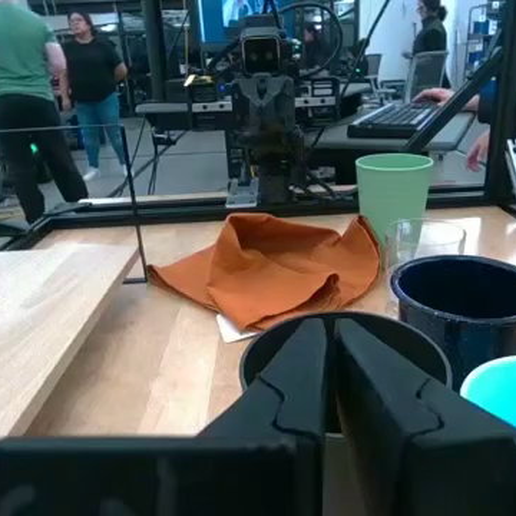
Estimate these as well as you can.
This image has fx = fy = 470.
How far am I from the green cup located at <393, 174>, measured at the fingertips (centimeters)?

40.4

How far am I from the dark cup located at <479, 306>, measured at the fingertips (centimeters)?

28.0

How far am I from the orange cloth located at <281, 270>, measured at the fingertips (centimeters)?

43.0

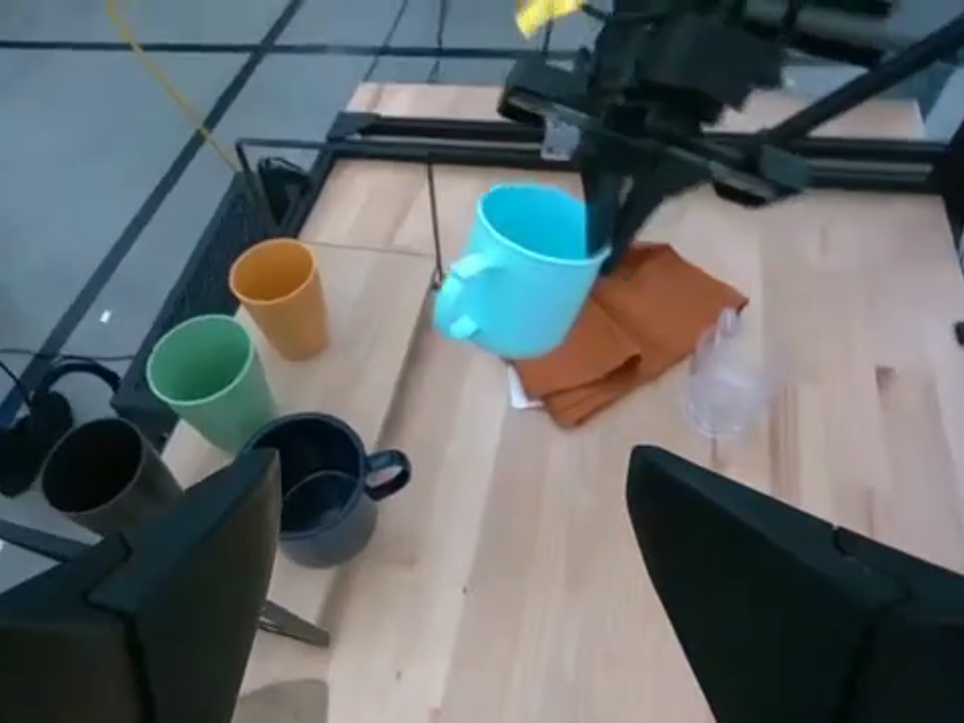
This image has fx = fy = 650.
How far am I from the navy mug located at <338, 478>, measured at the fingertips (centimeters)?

44.6

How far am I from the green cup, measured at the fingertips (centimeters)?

42.2

